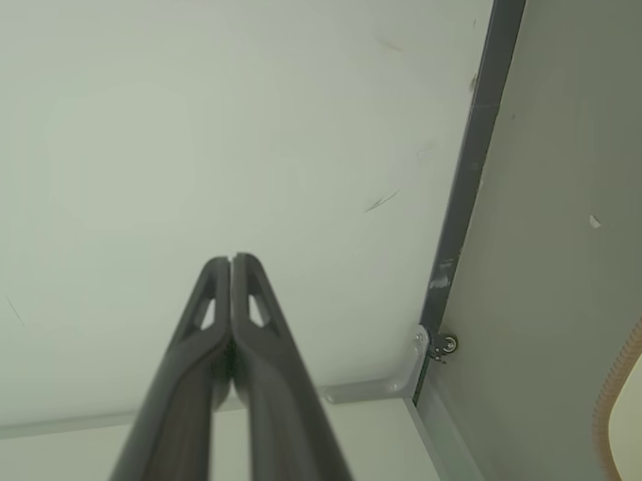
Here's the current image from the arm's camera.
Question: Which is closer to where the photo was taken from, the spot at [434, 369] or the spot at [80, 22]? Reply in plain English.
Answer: the spot at [80, 22]

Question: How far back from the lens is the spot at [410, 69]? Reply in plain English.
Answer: I'd say 0.646 m.

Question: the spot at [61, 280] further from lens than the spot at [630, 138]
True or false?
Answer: true

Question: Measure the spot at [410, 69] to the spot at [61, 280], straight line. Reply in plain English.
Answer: Straight line: 0.558 m.

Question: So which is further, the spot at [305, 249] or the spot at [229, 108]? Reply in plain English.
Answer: The spot at [305, 249] is deeper.

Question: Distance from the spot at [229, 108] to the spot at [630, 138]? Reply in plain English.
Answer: Looks like 0.416 m.

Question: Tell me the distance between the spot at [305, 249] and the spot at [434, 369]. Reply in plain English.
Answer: That's roughly 0.345 m.

